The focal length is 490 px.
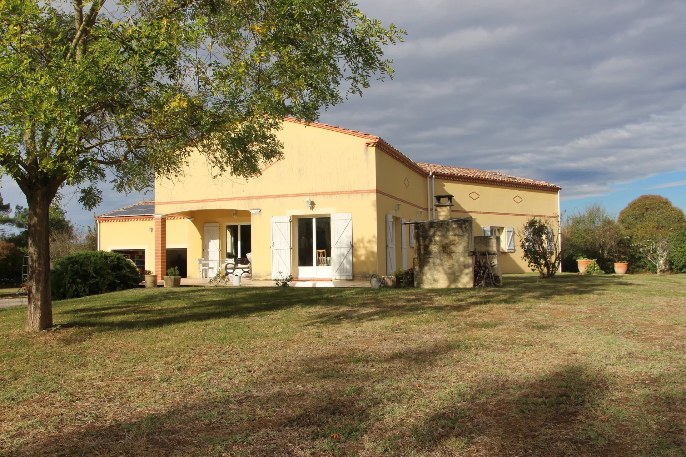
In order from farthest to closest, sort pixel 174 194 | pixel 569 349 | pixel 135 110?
pixel 174 194 → pixel 135 110 → pixel 569 349

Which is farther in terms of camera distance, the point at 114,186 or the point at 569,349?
the point at 114,186

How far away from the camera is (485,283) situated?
1149 cm

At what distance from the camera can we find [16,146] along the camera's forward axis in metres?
5.31

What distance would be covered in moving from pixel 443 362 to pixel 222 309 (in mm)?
5137

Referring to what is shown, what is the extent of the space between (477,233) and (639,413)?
16518 mm

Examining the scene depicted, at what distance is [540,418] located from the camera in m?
3.24

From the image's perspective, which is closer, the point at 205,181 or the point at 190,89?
the point at 190,89

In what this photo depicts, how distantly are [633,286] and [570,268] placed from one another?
945 centimetres

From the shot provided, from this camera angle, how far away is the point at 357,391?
3.86 meters

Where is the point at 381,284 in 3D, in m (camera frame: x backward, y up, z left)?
(-11.85, -1.36, -0.93)

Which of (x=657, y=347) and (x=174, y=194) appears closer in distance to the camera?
(x=657, y=347)

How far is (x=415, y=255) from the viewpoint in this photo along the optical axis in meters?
11.5

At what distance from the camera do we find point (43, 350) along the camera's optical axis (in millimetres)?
5613

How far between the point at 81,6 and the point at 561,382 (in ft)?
23.2

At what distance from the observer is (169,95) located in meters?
5.90

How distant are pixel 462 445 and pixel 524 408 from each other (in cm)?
78

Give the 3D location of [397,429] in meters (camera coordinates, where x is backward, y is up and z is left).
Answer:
(-3.14, -1.28, -0.35)

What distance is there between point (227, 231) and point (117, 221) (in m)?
6.02

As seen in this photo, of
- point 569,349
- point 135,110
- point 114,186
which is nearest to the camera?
point 569,349

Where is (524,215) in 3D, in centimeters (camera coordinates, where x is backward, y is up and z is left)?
(-2081, 55, -770)

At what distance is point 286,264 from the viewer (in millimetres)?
14367

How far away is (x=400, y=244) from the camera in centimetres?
1593
